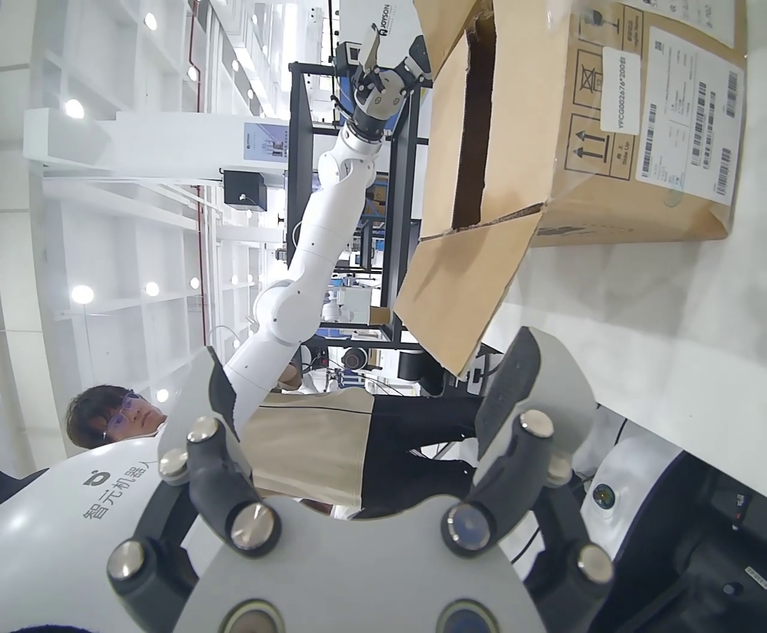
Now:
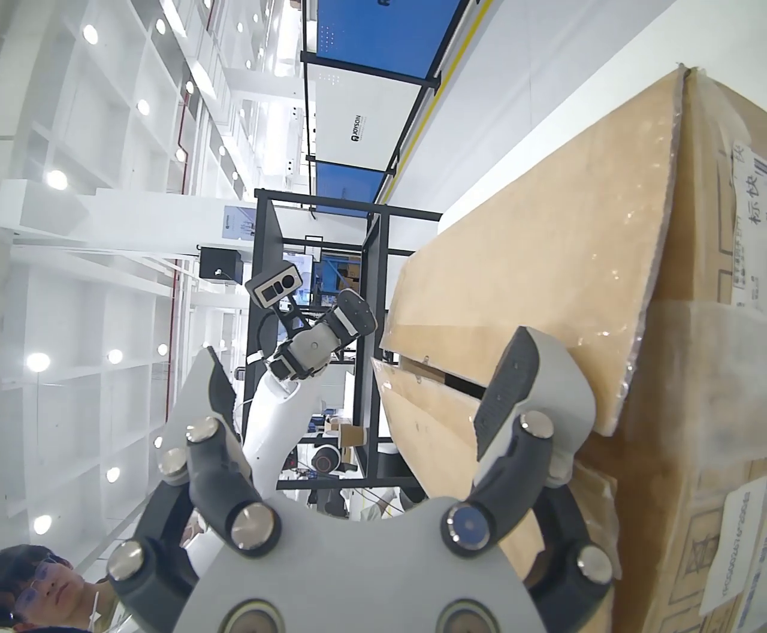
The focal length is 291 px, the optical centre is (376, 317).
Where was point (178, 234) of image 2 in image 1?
[199, 156]
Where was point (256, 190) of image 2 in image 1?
[290, 69]
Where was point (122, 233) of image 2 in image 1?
[149, 155]
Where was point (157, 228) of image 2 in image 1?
[181, 149]
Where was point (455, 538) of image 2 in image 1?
on the gripper
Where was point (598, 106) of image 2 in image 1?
out of view
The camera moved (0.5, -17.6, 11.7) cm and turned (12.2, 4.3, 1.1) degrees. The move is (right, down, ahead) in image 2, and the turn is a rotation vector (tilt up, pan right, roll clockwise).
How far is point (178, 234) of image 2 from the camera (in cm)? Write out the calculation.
Same point in image 1: (199, 156)
Lens distortion: too large to triangulate
Depth: about 341.4 cm
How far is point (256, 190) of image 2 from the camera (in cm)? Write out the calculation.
Same point in image 1: (290, 69)
Lens distortion: too large to triangulate
Depth: about 73.2 cm
